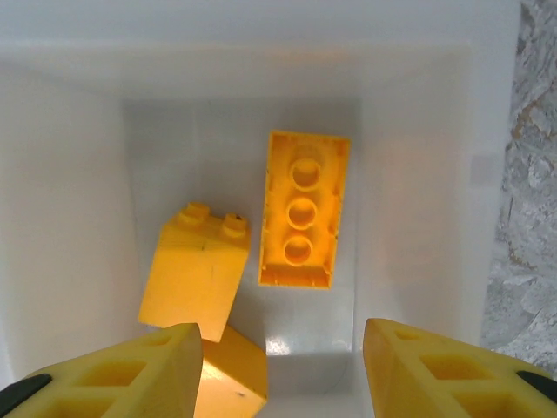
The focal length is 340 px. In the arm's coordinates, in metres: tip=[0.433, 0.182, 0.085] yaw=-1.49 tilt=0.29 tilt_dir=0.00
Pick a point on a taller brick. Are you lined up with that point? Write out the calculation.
Taller brick: pixel (193, 279)
Where the gripper would land: (279, 275)
Gap right in the picture ≈ -0.031 m
Gap up in the picture ≈ 0.006 m
Picture right, in the arm's axes = (cos(yaw), sin(yaw)) = (cos(-1.49), sin(-1.49)) = (0.081, -0.997)
Picture up, in the arm's axes = (-sin(yaw), cos(yaw)) = (0.997, 0.081)
Move = gap right * picture right + gap up * picture up = -0.031 * (0.081, -0.997) + 0.006 * (0.997, 0.081) = (0.003, 0.031) m
Target = tip + move = (0.433, 0.182) + (0.003, 0.031) = (0.436, 0.213) m
Distance to move = sqrt(0.003^2 + 0.031^2) = 0.031 m
Lined up (within 0.02 m)? 0.031 >= 0.02, so no
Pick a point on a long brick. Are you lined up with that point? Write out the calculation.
Long brick: pixel (300, 210)
Where the gripper would land: (279, 275)
Gap right in the picture ≈ 0.009 m
Gap up in the picture ≈ 0.028 m
Picture right, in the arm's axes = (cos(yaw), sin(yaw)) = (cos(-1.49), sin(-1.49)) = (0.081, -0.997)
Picture up, in the arm's axes = (-sin(yaw), cos(yaw)) = (0.997, 0.081)
Move = gap right * picture right + gap up * picture up = 0.009 * (0.081, -0.997) + 0.028 * (0.997, 0.081) = (0.029, -0.007) m
Target = tip + move = (0.433, 0.182) + (0.029, -0.007) = (0.462, 0.175) m
Distance to move = sqrt(0.029^2 + (-0.007)^2) = 0.030 m
Lined up (within 0.02 m)? 0.030 >= 0.02, so no
